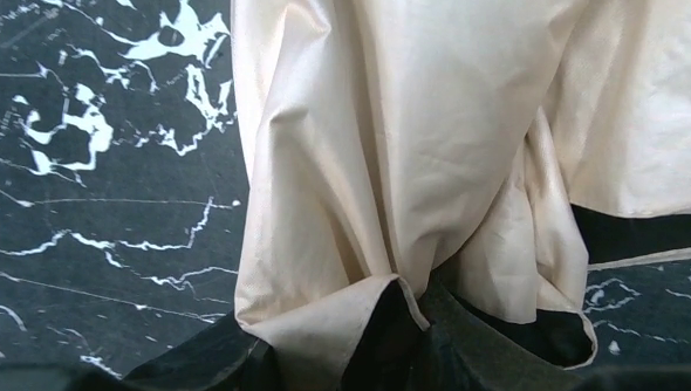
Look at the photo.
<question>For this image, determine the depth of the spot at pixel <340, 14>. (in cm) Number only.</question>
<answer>10.0</answer>
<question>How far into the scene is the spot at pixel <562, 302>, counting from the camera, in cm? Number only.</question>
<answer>11.9</answer>
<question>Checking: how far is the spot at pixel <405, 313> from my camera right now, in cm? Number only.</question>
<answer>9.8</answer>
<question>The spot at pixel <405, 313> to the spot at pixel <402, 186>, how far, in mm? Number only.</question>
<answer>25</answer>
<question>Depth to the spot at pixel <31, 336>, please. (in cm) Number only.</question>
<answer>21.0</answer>
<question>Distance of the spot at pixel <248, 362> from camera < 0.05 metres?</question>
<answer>No.</answer>
